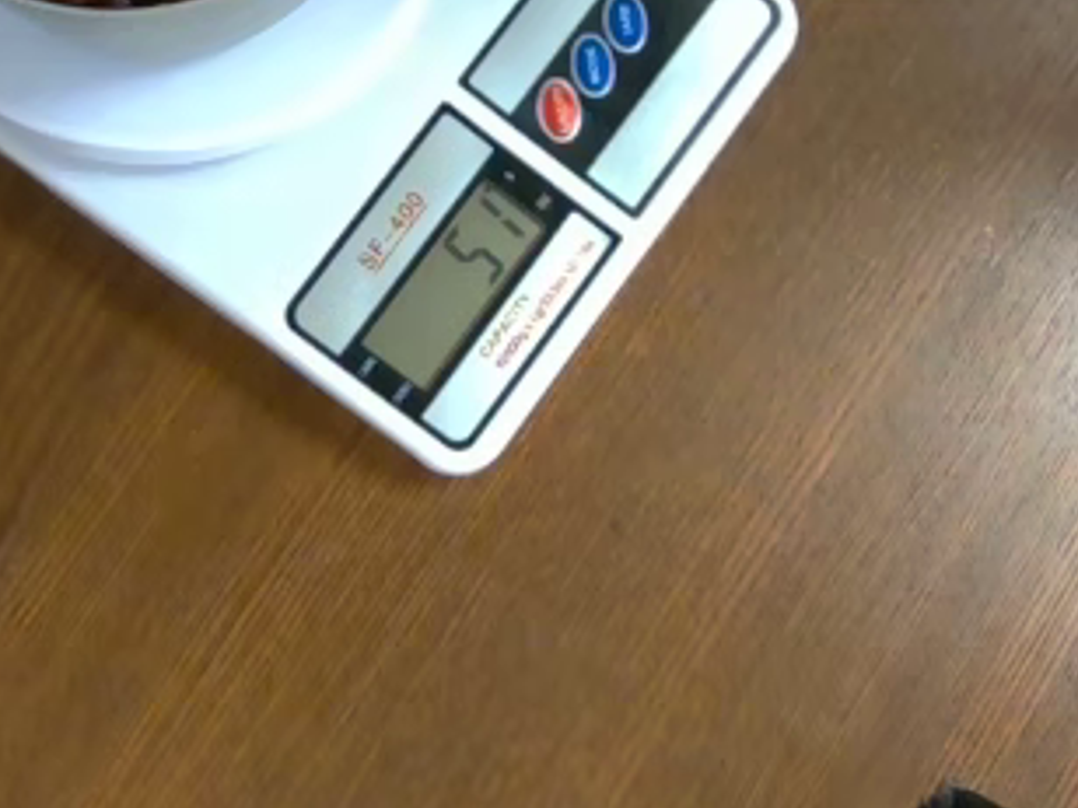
Check the length of the display @ x=491, y=239. (Unit: m)
Answer: about 0.052 meters
open gripper how much for the display @ x=491, y=239 in m?
Answer: about 0.021 meters
How far does the display @ x=491, y=239 lie from the point of view of this shot in m?
Answer: about 0.282 meters
I'm wondering how far the scale @ x=404, y=176 is from the display @ x=491, y=239. (Unit: m)
Answer: about 0.027 meters
